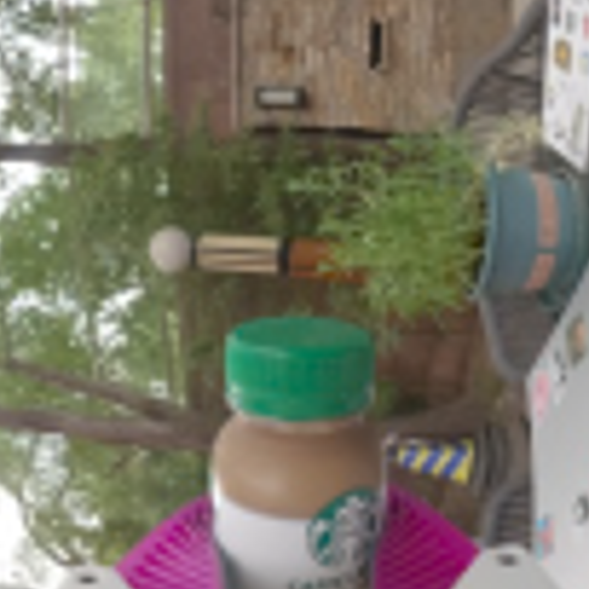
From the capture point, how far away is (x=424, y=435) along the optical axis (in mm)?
3184

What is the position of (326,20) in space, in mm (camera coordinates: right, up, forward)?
(216, 1826, 3018)

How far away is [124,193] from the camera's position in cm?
307.7

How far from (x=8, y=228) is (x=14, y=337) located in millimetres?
889

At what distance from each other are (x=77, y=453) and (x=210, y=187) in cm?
232.2

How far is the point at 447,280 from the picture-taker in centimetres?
52.2

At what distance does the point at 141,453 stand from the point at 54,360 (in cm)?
100.4

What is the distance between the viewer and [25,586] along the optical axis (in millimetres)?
3729

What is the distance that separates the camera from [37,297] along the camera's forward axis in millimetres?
3511

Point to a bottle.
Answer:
(303,522)

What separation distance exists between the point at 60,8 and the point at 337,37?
2.208 meters

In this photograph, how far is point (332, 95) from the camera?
3217 mm

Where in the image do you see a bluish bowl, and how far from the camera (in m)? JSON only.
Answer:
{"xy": [545, 233], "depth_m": 0.469}

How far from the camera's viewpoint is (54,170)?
3317mm

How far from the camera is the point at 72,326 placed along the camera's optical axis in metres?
3.535

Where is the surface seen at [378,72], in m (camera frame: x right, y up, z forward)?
(0.562, 1.479, 3.114)

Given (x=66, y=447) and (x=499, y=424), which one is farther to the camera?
(x=66, y=447)

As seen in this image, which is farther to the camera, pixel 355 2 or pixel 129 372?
pixel 129 372
